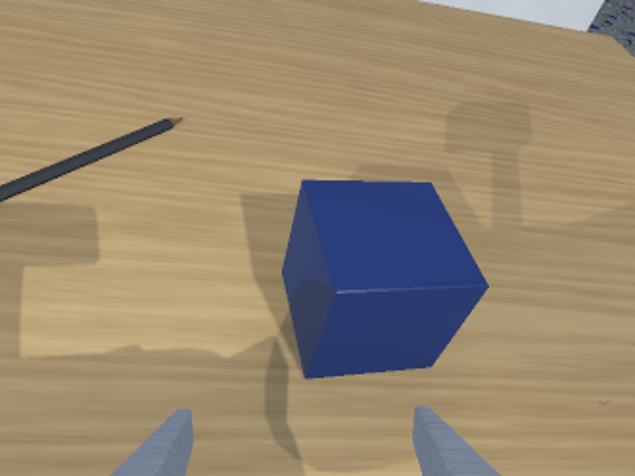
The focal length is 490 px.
Where along the depth axis is the pencil @ (45, 175), counting from the camera?
a: 46.1 centimeters
b: 87.2 centimeters
c: 24.4 centimeters
c
Which has the larger distance to the camera, the block @ (375, 277) or the surface at (541, 156)?
a: the block @ (375, 277)
b: the surface at (541, 156)
b
What's the camera depth reading for the surface at (25, 123)?
a: 51.8 centimeters
b: 27.8 centimeters
b
Distance of the surface at (451, 100) from the lens?
a: 86.9 centimeters
b: 40.3 centimeters
b
How far off is the surface at (93, 2) from whoever took this picture?
a: 40.1 centimeters
b: 71.0 centimeters
a
So how far is the pencil @ (45, 175) from the block @ (375, 277)?
a: 18.0 centimeters
b: 30.8 centimeters
c: 90.9 centimeters
d: 52.9 centimeters
a
